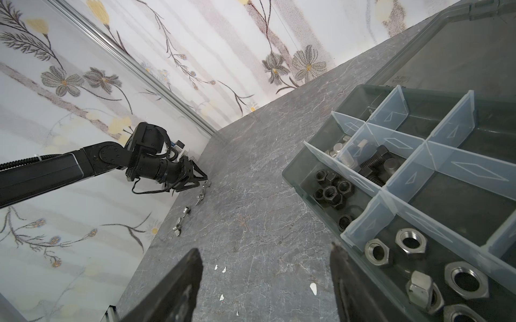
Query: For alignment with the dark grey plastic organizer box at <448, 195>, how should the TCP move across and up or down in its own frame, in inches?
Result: right: 7.6; down: 1.3
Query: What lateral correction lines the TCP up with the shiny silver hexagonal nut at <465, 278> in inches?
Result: right: 6.5
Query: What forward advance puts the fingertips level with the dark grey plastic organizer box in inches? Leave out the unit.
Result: 3.4
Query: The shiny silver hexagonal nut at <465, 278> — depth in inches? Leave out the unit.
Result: 5.9
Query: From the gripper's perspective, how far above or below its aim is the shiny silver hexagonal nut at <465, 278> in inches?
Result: down: 2.6
